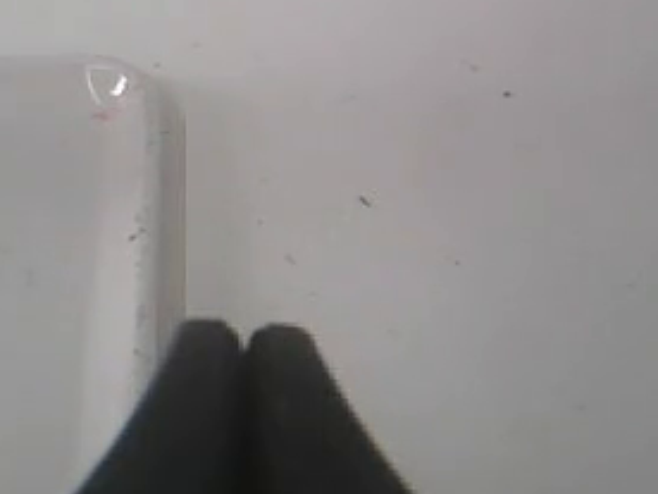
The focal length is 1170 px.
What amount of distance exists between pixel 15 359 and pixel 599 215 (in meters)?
0.18

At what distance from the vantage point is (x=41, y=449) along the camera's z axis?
30.4 centimetres

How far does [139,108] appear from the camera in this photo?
0.40m

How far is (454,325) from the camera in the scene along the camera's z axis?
0.34 meters

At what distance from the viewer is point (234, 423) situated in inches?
3.80

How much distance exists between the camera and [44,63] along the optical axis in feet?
1.38

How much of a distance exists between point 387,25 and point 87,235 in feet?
0.51

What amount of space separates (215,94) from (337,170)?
0.196 feet

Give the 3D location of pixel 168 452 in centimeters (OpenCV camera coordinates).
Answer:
(-1.2, 1.5, 9.1)

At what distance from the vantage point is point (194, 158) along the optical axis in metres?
0.39

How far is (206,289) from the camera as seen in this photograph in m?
0.35

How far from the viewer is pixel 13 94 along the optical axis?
41.2 centimetres

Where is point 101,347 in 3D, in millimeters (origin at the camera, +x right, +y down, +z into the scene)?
(-63, 28, 329)

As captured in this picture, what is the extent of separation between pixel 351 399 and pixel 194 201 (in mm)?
91

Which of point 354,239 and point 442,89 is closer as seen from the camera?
point 354,239

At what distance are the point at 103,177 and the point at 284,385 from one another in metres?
0.29

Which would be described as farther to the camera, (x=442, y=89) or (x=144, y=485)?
(x=442, y=89)

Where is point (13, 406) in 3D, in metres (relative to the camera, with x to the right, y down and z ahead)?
(-0.083, 0.042, 0.314)

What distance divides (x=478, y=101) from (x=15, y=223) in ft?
0.54

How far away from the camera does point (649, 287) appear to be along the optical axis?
1.151ft

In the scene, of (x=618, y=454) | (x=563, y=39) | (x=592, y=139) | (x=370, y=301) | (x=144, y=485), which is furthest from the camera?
(x=563, y=39)

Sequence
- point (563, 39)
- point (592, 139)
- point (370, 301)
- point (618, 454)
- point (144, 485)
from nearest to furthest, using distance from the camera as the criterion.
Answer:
1. point (144, 485)
2. point (618, 454)
3. point (370, 301)
4. point (592, 139)
5. point (563, 39)

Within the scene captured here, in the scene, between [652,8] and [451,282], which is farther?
[652,8]
